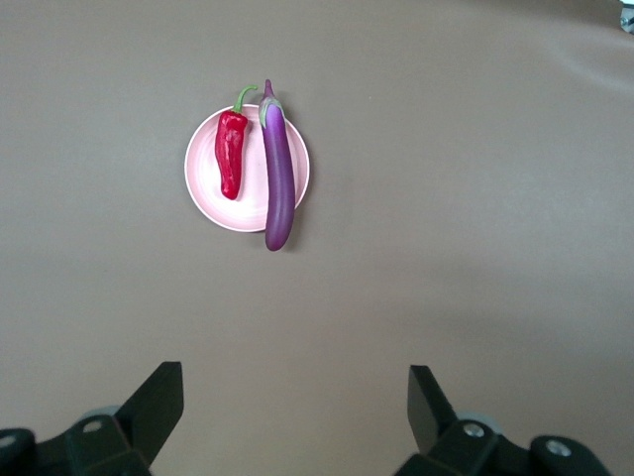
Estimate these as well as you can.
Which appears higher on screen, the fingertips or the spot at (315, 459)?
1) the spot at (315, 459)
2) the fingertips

2

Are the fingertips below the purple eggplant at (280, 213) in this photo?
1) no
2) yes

2

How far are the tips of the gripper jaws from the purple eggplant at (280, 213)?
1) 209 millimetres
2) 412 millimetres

2

